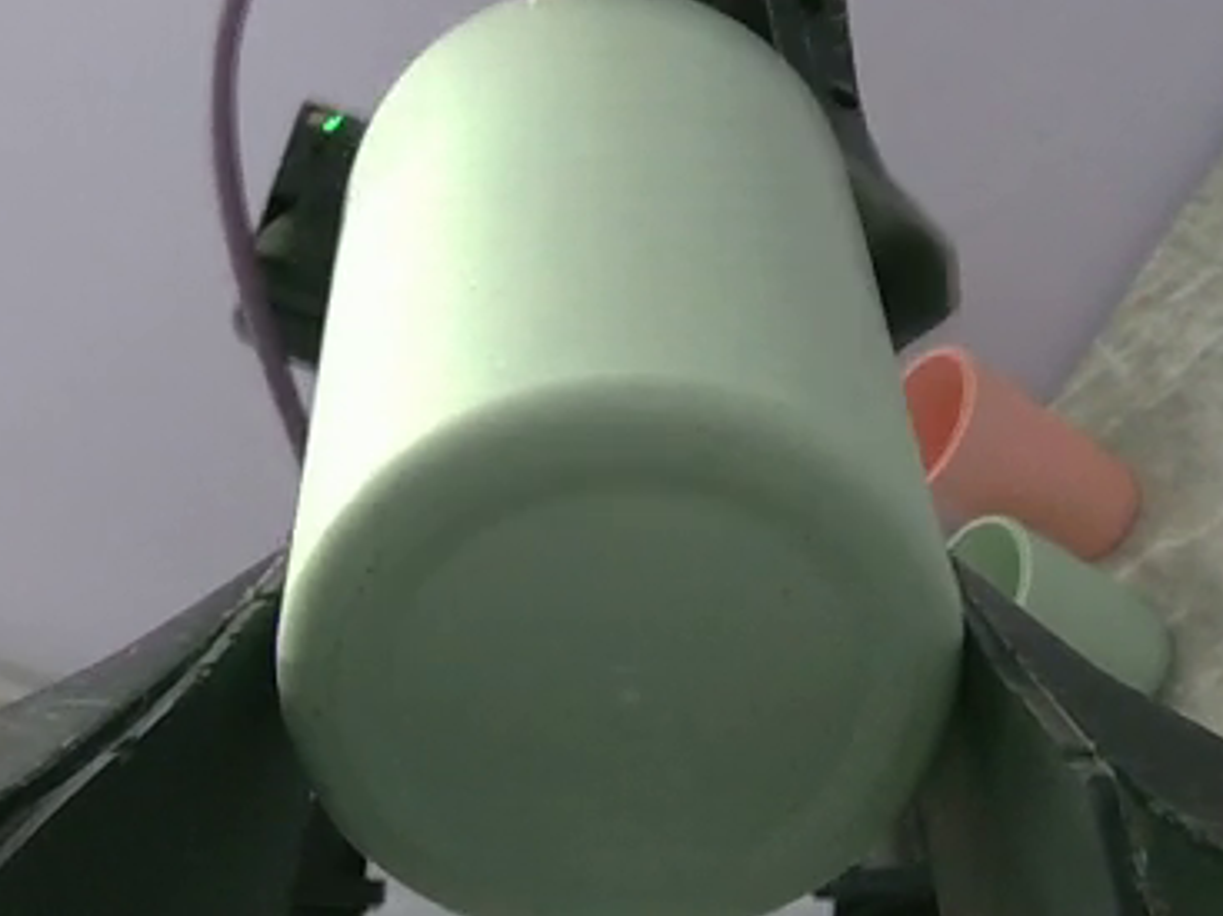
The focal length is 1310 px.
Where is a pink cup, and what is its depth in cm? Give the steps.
Location: (998, 454)
Opposite edges: (963, 526), (1049, 406)
Size in the image = sqrt((1049 - 963)^2 + (526 - 406)^2) = 148 px
Physical size ≈ 8.0 cm
Distance = focal length * physical size / size in the image = 1310 * 8.0 / 148 = 70.8 cm
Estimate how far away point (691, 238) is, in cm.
12.4
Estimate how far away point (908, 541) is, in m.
0.112
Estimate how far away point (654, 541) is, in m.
0.108
